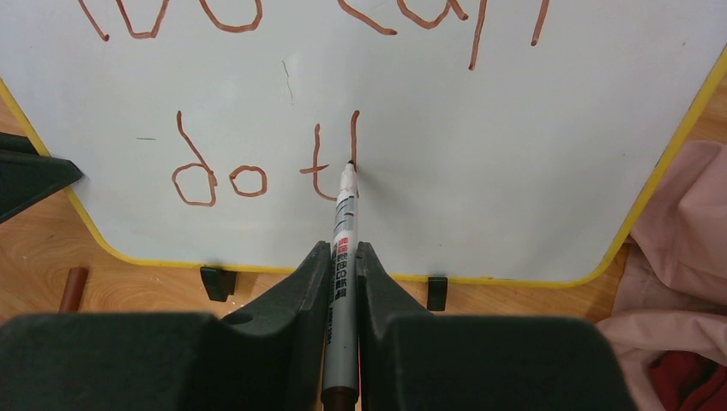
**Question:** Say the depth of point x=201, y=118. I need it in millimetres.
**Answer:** 193

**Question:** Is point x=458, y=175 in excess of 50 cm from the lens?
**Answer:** no

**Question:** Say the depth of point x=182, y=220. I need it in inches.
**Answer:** 9.4

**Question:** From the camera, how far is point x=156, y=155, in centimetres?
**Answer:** 21.0

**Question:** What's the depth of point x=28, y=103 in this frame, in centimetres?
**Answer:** 19.5

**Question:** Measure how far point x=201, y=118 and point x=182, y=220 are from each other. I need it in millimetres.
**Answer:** 80

